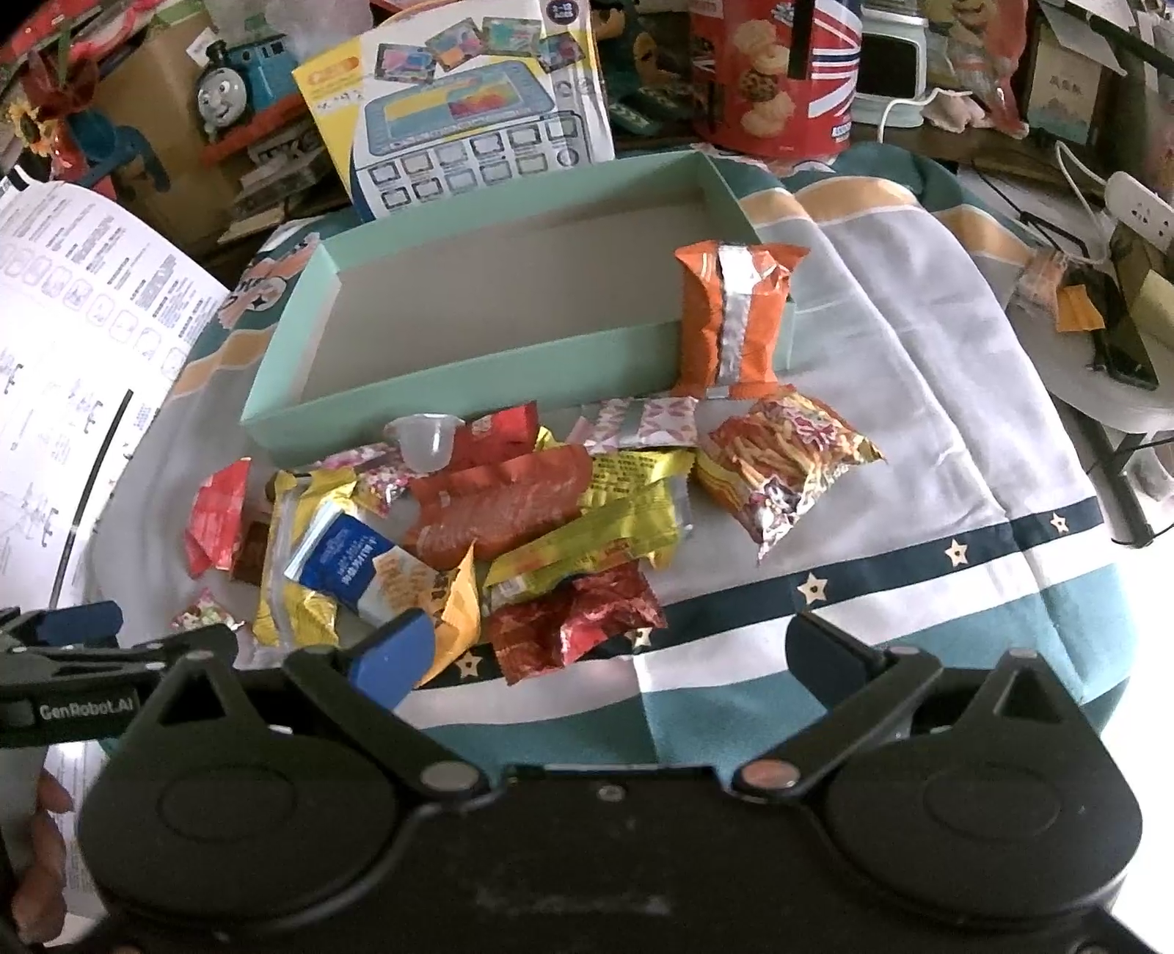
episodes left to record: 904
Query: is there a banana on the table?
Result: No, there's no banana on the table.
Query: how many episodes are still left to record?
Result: 904 episodes
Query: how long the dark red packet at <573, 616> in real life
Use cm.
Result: Roughly 8.0 centimeters at its longest.
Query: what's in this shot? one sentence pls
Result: A black gripper faces a cloth-covered table with a pile of colourful wrapped snacks in front of an open, empty mint-green tray, with toys and other clutter behind.
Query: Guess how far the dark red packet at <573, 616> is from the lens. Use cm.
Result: Depth: 24.3 centimeters.
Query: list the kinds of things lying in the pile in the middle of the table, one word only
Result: Snacks
